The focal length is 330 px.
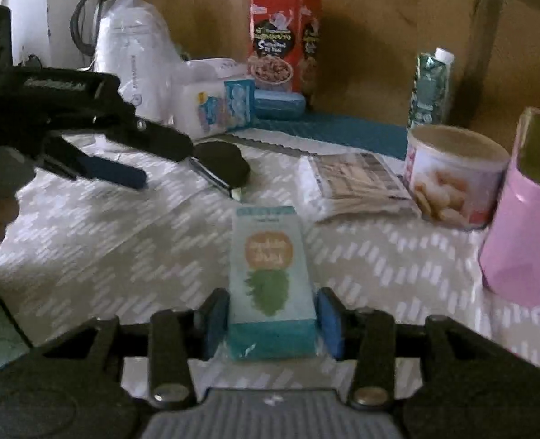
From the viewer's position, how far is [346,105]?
542 millimetres

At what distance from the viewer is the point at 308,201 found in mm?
232

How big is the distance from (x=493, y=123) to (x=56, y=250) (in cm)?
56.0

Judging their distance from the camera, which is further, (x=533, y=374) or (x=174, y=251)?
(x=174, y=251)

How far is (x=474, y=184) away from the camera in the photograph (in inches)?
7.80

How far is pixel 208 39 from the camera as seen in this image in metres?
0.616

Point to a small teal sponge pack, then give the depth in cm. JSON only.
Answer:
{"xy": [273, 269], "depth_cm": 14.5}

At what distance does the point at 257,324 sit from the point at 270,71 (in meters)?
0.426

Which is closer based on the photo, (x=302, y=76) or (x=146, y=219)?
(x=146, y=219)

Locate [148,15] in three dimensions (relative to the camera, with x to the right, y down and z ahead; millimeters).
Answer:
(-130, -218, 295)

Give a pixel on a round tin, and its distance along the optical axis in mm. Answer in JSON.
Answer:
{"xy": [452, 174], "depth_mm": 204}

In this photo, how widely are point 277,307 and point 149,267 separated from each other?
94 millimetres

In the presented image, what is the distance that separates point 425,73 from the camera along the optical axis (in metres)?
0.402

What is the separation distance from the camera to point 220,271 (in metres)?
0.186

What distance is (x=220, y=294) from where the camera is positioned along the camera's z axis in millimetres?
128

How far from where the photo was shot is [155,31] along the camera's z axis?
30.7 cm

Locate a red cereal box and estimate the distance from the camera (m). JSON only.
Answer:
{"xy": [280, 43], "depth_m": 0.437}

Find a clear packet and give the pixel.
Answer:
[352, 188]

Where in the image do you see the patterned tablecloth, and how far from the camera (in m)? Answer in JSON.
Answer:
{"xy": [122, 242], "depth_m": 0.206}

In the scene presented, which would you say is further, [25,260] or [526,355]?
[25,260]

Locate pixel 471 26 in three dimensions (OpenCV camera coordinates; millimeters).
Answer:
(304, -289, 376)

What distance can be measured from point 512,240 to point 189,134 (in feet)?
1.048

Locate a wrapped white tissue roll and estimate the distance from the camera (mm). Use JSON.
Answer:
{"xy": [131, 57], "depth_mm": 305}
